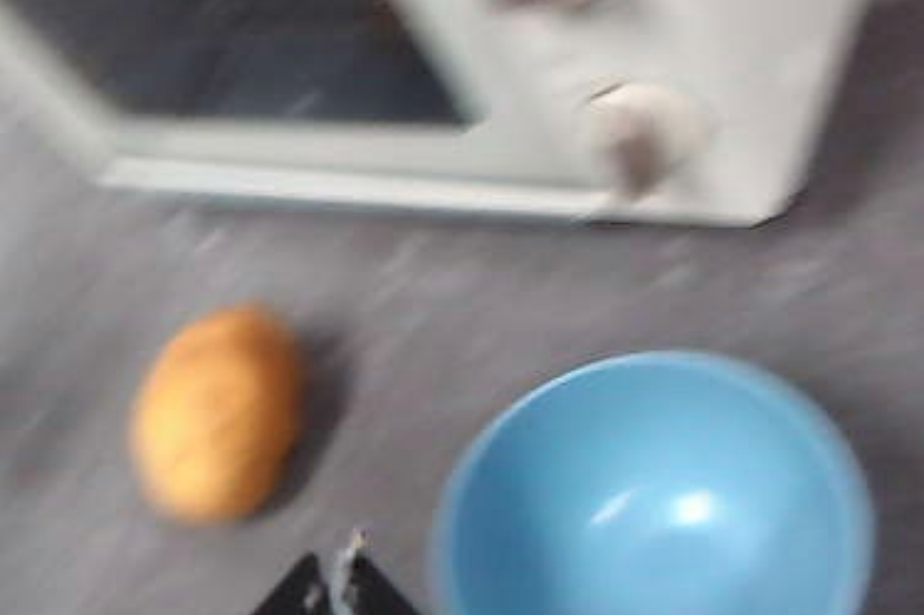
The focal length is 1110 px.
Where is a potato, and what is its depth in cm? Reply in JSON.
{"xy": [218, 408], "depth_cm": 43.8}
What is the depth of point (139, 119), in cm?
54.5
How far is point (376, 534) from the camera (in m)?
0.434
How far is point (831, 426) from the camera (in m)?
0.368
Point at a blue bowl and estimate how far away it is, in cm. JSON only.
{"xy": [655, 529], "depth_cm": 37.4}
